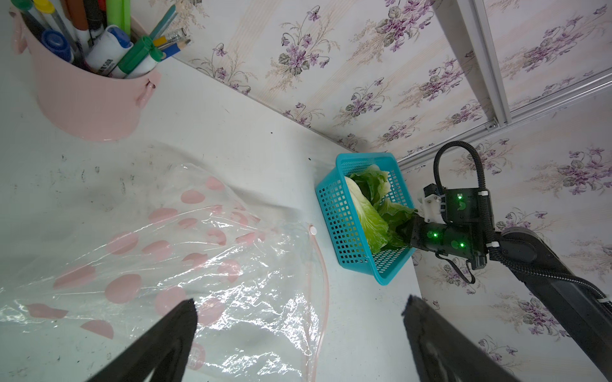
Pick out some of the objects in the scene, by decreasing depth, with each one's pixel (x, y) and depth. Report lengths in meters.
- green lettuce: [373, 183], 0.546 m
- green lettuce: [375, 228], 0.484 m
- blue plastic basket: [353, 252], 0.454 m
- transparent plastic bag: [259, 289], 0.255 m
- blue pencil: [174, 48], 0.213 m
- pink bucket: [84, 104], 0.211 m
- green marker: [155, 55], 0.209 m
- green marker: [141, 49], 0.204 m

